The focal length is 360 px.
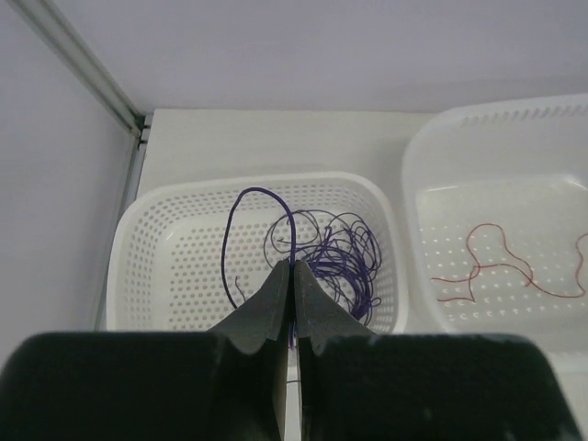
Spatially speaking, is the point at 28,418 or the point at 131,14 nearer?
the point at 28,418

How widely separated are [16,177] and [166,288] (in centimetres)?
22.8

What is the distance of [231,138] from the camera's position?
595 mm

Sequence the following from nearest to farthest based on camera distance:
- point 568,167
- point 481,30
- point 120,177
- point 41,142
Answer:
1. point 481,30
2. point 41,142
3. point 568,167
4. point 120,177

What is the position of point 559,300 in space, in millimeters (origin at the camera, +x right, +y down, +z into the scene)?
(370, 96, 476)

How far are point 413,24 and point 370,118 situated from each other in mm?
174

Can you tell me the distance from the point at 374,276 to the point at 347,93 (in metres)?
0.282

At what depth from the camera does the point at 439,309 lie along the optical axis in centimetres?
35.1

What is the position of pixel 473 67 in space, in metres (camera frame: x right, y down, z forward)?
(0.255, -0.222, 0.480)

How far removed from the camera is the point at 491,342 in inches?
1.26

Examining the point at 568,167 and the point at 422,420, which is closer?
the point at 422,420

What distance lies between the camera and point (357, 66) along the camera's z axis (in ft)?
1.623

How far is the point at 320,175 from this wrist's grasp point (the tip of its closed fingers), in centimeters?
33.2

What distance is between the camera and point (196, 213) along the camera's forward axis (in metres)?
0.537

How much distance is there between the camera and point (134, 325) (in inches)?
18.33

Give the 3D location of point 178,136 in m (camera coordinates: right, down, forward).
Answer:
(-0.182, -0.157, 0.607)

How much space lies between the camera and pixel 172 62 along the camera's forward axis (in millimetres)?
511

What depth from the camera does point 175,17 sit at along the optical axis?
43.7 centimetres

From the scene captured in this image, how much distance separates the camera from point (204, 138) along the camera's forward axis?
1.970 ft

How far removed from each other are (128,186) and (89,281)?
0.558 ft

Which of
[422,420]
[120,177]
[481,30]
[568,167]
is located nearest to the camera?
[422,420]

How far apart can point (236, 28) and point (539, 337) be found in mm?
562

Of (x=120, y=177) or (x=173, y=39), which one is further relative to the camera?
(x=120, y=177)

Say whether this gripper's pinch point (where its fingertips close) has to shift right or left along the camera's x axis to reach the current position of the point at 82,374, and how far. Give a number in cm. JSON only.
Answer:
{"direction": "left", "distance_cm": 1.6}

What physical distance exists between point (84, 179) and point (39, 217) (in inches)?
3.99

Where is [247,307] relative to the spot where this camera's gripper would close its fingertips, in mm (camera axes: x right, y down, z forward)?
(-9, 3, -55)

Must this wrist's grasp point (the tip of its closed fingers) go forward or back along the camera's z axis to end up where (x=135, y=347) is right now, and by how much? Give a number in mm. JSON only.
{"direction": "back", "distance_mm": 117}
